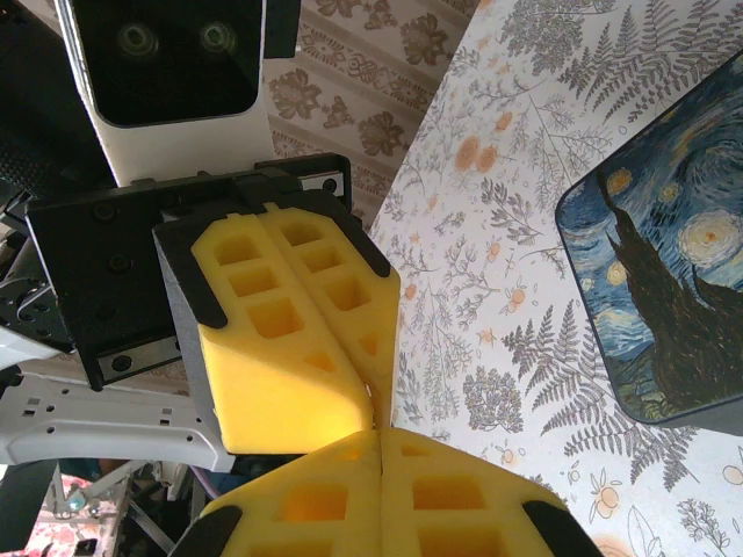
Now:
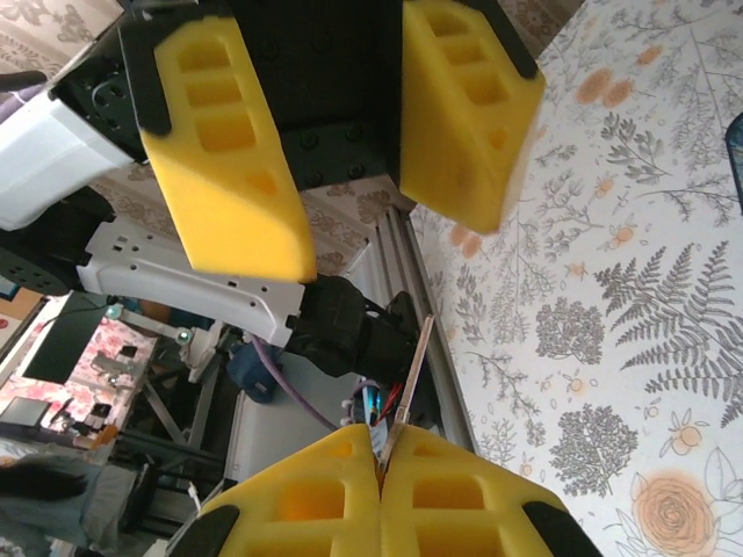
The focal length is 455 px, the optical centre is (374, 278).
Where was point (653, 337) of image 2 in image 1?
[560, 398]
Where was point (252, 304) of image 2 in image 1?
[189, 439]
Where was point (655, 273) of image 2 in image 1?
[549, 332]
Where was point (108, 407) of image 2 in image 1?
[94, 542]
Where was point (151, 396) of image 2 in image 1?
[138, 516]
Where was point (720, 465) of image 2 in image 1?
[639, 524]
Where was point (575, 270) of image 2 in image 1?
[485, 337]
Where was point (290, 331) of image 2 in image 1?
[233, 457]
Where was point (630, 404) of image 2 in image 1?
[556, 470]
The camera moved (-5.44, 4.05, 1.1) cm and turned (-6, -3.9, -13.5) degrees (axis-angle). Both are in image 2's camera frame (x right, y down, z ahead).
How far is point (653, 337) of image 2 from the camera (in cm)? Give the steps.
Same point in image 1: (560, 398)
Lens distortion: small
Corrected for the turn = (560, 398) rotated by (6, 3.9, 13.5) degrees = (563, 395)
Shift in x = 563 − 653 = -90 px
Pixels from centre = 563 − 374 = 189 px
Depth = (focal length × move right − pixels from centre × move ahead) / shift = (455 × (-5.44) − 189 × 1.1) / (-90) = (-2475.2 − 207.9) / (-90) = -2683.1 / (-90) = 29.8 cm
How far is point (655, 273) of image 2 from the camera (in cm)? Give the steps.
Same point in image 1: (549, 332)
Lens distortion: small
Corrected for the turn = (549, 332) rotated by (6, 3.9, 13.5) degrees = (571, 329)
Shift in x = 571 − 655 = -84 px
Pixels from centre = 571 − 374 = 197 px
Depth = (focal length × move right − pixels from centre × move ahead) / shift = (455 × (-5.44) − 197 × 1.1) / (-84) = (-2475.2 − 216.7) / (-84) = -2691.9 / (-84) = 32.0 cm
